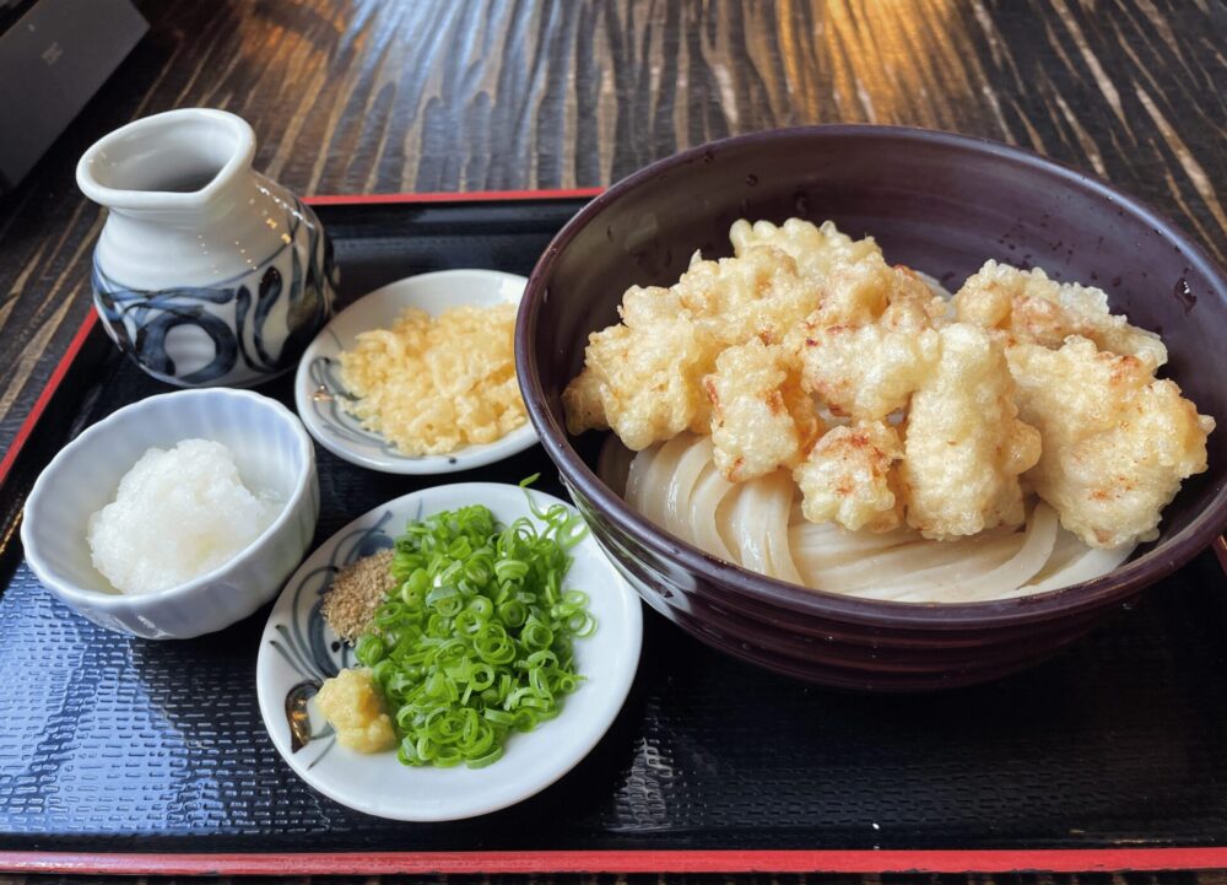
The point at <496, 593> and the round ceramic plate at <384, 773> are 61 millimetres apart.
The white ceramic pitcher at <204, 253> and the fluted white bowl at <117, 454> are 75 millimetres apart.
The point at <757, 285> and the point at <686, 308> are 20 millimetres apart.
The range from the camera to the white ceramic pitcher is 406 millimetres.
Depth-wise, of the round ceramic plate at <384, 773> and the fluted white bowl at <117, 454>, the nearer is the round ceramic plate.
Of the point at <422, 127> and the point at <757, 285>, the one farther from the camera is the point at <422, 127>.
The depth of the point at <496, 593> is 343 millimetres.
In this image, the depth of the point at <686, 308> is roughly 322 millimetres.
